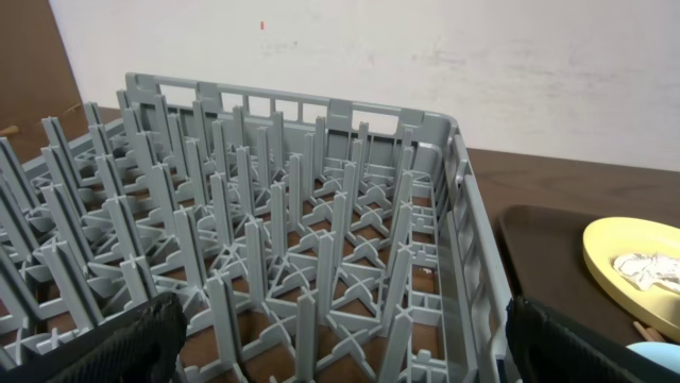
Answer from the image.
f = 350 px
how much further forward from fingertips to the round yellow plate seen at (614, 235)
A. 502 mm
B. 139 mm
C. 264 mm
C
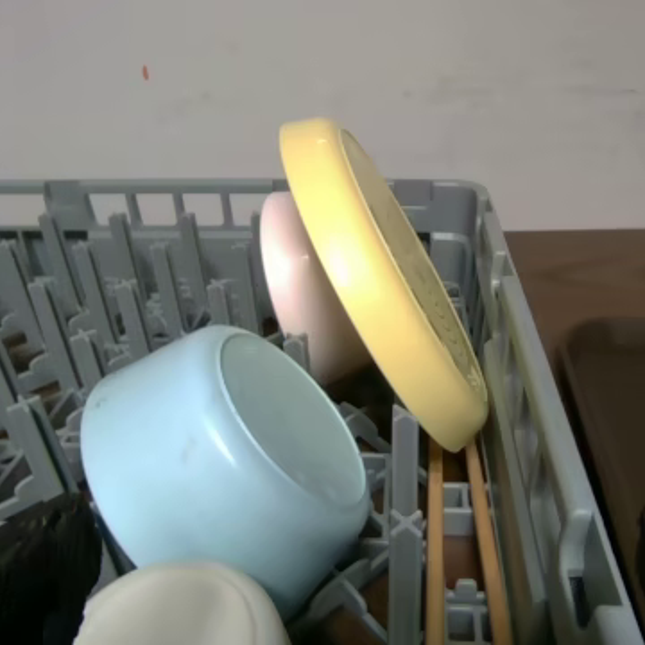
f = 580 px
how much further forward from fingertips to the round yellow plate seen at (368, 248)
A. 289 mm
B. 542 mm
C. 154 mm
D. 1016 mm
C
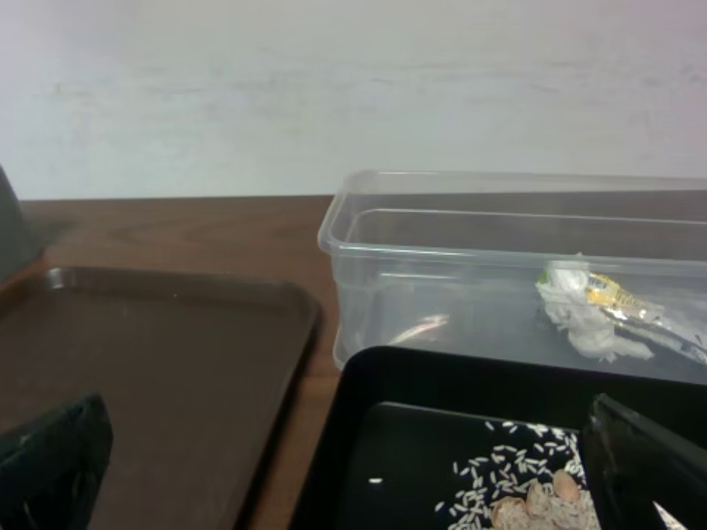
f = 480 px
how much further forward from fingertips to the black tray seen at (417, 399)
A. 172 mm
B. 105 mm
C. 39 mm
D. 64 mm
A
